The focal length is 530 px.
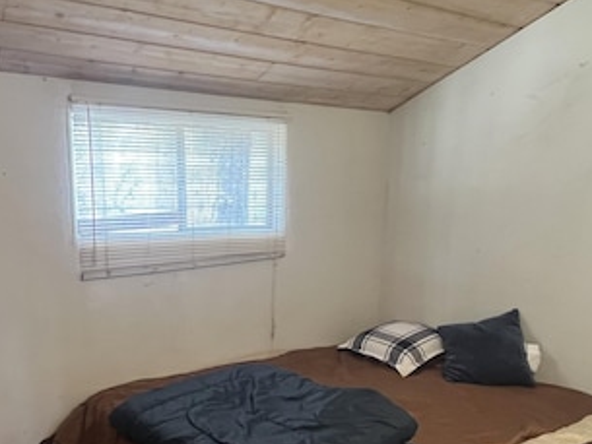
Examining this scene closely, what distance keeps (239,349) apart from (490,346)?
1238mm

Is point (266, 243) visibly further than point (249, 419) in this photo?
Yes

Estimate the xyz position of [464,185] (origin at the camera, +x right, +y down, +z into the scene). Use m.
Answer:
(0.86, -0.16, 3.06)

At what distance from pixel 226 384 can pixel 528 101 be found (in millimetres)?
1938

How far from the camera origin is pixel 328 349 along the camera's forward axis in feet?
10.0

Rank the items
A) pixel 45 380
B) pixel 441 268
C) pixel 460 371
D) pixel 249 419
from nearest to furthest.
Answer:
pixel 249 419, pixel 45 380, pixel 460 371, pixel 441 268

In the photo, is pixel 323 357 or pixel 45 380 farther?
pixel 323 357

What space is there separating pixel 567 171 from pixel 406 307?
113 centimetres

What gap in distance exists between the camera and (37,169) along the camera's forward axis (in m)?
2.18

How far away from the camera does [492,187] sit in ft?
9.66

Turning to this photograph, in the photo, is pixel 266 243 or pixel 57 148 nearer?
pixel 57 148

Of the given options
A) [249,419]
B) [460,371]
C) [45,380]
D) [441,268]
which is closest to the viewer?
[249,419]

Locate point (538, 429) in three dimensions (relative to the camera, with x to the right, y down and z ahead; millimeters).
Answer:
(897, 801, 2072)

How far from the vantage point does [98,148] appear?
2340mm

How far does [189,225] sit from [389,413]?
4.43 feet

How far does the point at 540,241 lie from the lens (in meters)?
2.74

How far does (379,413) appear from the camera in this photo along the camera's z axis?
1.81m

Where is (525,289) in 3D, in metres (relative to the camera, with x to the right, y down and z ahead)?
(1.09, 0.36, 2.78)

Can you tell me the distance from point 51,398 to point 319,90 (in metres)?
2.05

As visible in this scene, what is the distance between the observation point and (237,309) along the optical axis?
283 cm

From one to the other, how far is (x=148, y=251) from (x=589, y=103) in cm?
204

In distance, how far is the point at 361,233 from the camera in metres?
3.40

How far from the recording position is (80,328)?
229 centimetres
